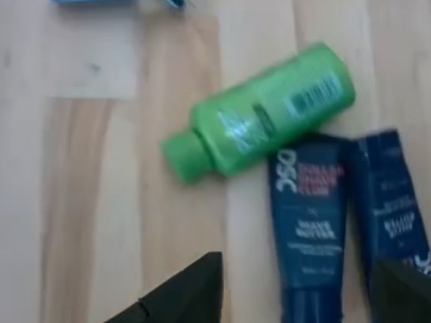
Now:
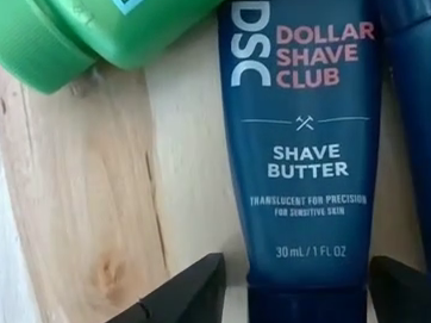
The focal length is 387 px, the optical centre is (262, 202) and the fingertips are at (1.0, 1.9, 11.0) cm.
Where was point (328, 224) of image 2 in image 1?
[325, 259]
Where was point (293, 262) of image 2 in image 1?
[307, 277]
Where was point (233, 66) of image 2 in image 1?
[278, 180]
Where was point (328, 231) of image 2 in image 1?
[325, 262]
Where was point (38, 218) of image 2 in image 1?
[156, 250]
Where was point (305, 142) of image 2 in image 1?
[312, 220]
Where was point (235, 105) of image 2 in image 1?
[277, 199]
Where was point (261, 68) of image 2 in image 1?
[291, 183]
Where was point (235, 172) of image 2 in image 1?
[277, 232]
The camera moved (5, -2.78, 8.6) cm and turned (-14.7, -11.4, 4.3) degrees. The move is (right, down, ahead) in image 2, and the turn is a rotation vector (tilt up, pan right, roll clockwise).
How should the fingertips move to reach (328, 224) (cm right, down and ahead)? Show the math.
Same point in image 1: (325, 259)
Lens distortion: small
Without the rotation = (325, 259) rotated by (14.7, 11.4, -4.3) degrees = (408, 151)
Shift in x = 408 - 328 = 80 px
Pixels from centre = 408 - 262 = 146 px
Depth = (focal length · move right - pixels from centre · move ahead) / shift = (387 · 5 - 146 · 8.6) / 80 = (1935 - 1255.6) / 80 = 679.4 / 80 = 8.5 cm
Right of the camera = (x - centre x) · depth / focal length = (328 - 262) · 8.5 / 387 = 1.4 cm
Down from the camera = (y - centre y) · depth / focal length = (224 - 202) · 8.5 / 387 = 0.5 cm
From the fingertips = (right, down, depth) - fingertips = (1.4, 0.5, 8.5) - (1.0, 1.9, 11.0) = (0.4, -1.4, -2.5) cm
Would the fingertips close on that exact spot? no
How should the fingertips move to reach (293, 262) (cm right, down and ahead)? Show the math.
Same point in image 1: (307, 277)
Lens distortion: small
Without the rotation = (307, 277) rotated by (14.7, 11.4, -4.3) degrees = (389, 171)
Shift in x = 389 - 293 = 96 px
Pixels from centre = 389 - 262 = 127 px
Depth = (focal length · move right - pixels from centre · move ahead) / shift = (387 · 5 - 127 · 8.6) / 96 = (1935 - 1092.2) / 96 = 842.8 / 96 = 8.8 cm
Right of the camera = (x - centre x) · depth / focal length = (293 - 262) · 8.8 / 387 = 0.7 cm
Down from the camera = (y - centre y) · depth / focal length = (262 - 202) · 8.8 / 387 = 1.4 cm
From the fingertips = (right, down, depth) - fingertips = (0.7, 1.4, 8.8) - (1.0, 1.9, 11.0) = (-0.3, -0.5, -2.2) cm
Would the fingertips close on that exact spot? maybe
